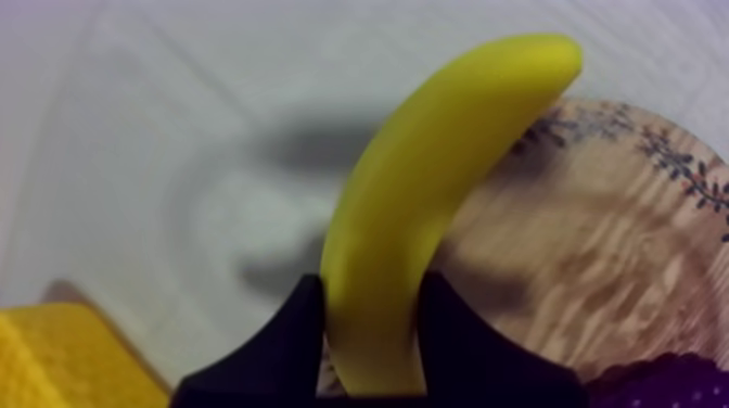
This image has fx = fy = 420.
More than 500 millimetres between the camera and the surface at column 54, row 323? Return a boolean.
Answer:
false
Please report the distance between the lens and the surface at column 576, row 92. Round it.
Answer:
around 21 centimetres
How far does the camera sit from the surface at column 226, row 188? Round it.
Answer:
around 27 centimetres
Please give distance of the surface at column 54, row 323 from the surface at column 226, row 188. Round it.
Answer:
around 19 centimetres
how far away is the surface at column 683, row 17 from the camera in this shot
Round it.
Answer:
around 19 centimetres
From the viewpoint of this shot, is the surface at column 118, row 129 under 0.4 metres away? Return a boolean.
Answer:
true
